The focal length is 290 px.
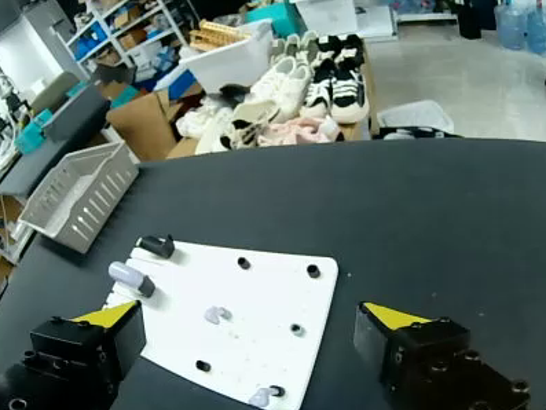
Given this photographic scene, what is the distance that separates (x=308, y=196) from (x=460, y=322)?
23.2cm

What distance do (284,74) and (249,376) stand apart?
37.32 inches

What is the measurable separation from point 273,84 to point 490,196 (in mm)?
833

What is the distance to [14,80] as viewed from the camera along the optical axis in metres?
2.793

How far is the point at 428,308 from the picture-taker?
0.737ft

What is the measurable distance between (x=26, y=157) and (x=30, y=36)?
11.397ft

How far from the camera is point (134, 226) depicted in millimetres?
456

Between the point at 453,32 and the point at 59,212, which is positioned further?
the point at 453,32

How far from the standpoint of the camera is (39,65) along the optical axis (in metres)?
3.125

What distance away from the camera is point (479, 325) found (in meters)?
0.193

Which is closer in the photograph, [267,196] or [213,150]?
[267,196]

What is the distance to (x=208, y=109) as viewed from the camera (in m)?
1.072

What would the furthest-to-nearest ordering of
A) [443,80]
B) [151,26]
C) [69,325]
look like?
[151,26], [443,80], [69,325]

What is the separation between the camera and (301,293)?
0.273 m

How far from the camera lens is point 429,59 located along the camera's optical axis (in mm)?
1842

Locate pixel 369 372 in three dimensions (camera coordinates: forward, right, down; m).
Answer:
(0.209, 0.084, 0.142)

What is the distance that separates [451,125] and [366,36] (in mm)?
650

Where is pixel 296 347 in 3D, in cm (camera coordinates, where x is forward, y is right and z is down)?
(24.0, 2.3, 12.8)

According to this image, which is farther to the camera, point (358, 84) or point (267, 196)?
point (358, 84)

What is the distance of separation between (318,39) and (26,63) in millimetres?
4712

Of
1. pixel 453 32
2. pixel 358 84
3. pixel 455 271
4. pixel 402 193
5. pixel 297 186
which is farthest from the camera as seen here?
pixel 453 32

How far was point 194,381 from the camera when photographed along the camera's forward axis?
244 millimetres

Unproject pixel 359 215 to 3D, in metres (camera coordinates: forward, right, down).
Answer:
(0.318, 0.098, 0.012)
